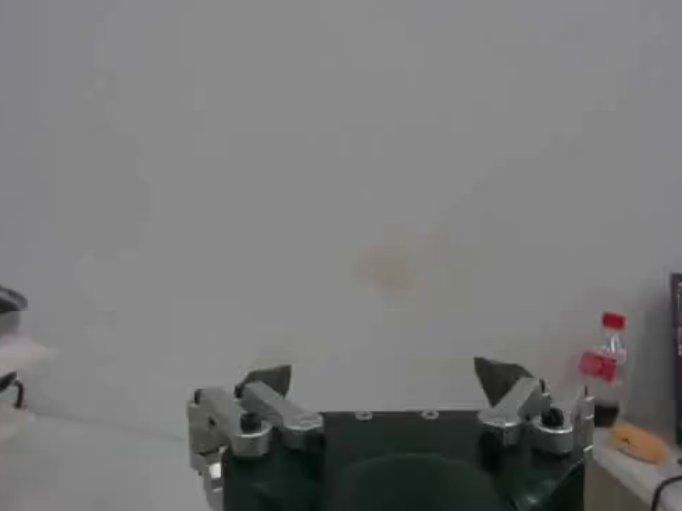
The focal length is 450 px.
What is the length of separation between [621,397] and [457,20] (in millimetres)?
603

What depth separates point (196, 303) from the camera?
0.706 meters

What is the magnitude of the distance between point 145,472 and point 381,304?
39.1 centimetres

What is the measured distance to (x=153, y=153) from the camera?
70.1 cm

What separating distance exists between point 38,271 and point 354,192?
1.642 feet

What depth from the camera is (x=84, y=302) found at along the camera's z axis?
27.96 inches

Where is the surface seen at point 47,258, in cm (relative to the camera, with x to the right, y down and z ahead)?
(-44.8, 0.6, 71.2)

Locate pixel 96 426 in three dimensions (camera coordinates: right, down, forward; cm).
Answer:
(-36.6, 25.8, 69.0)

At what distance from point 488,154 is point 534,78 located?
134 mm

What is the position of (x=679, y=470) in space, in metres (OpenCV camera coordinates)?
(0.387, 0.245, 0.488)

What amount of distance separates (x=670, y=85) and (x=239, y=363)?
0.790 meters

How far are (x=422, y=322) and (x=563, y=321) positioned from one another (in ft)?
0.726

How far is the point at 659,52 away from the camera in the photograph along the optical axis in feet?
2.178

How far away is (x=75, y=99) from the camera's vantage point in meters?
0.705

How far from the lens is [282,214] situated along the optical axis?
2.280 feet

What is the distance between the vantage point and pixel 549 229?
682 mm

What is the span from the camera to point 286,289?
2.296 feet

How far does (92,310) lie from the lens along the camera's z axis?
0.710m
